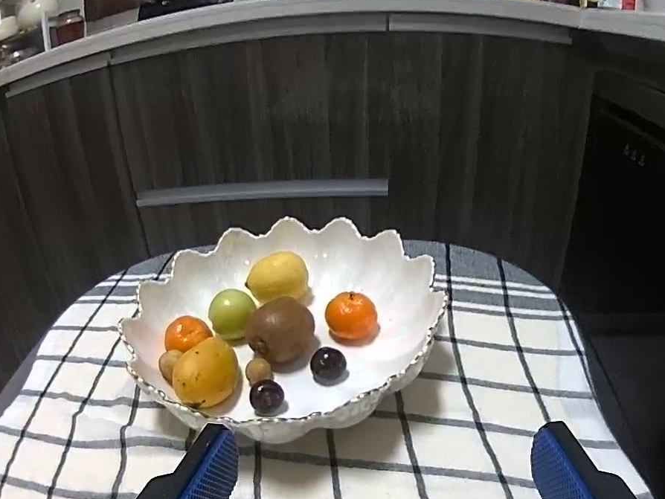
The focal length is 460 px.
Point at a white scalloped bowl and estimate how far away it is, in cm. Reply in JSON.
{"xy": [375, 267], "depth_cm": 46.9}
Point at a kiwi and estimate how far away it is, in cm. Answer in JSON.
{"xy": [280, 331], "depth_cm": 37.5}
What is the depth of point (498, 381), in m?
0.389
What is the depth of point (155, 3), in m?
0.870
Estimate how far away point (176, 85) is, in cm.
79.3
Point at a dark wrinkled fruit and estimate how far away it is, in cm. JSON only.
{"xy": [329, 364], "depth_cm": 37.6}
